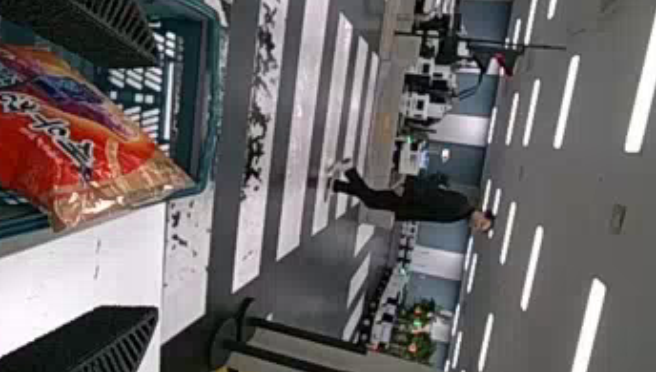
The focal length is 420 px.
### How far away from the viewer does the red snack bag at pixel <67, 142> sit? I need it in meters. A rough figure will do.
0.3 m.

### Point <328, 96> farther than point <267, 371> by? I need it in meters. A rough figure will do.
1.4 m.

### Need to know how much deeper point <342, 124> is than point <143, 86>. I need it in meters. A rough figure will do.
4.2 m.

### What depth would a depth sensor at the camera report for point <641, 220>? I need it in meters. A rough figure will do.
3.2 m.

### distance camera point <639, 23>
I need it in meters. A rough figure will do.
3.9 m.

